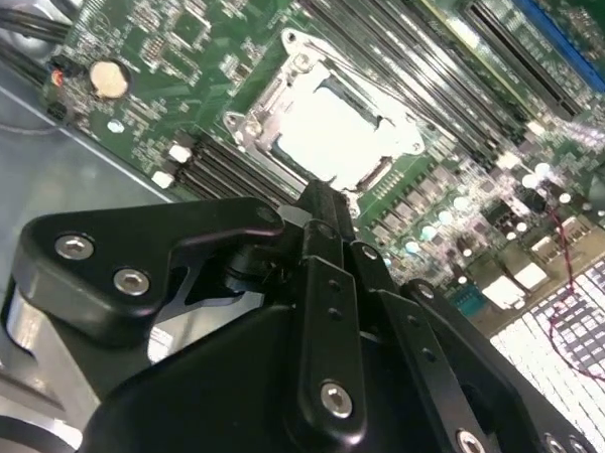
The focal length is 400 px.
Taking depth into account, what's the distance between the spot at pixel (214, 277) and the spot at pixel (513, 333)? Give it in centimeters. No need to be exact. Format: JSON
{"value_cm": 22}
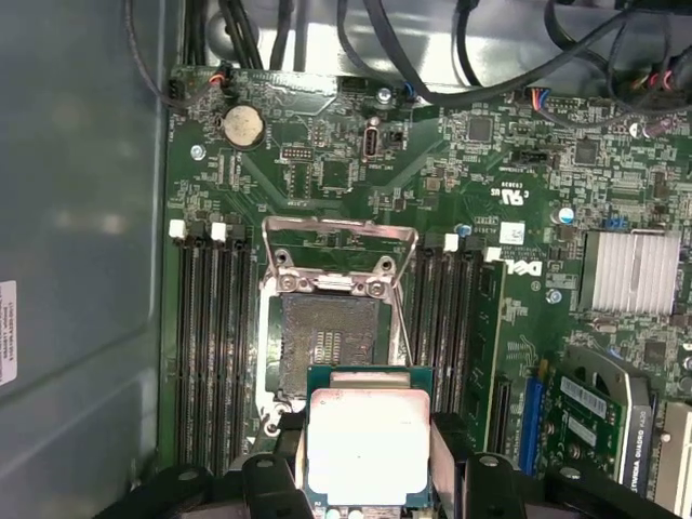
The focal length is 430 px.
Taking depth into account, what's the distance between the spot at pixel (43, 475) and the spot at pixel (81, 26)? Give it in centimeters. No need to be exact. Format: JSON
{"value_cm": 16}
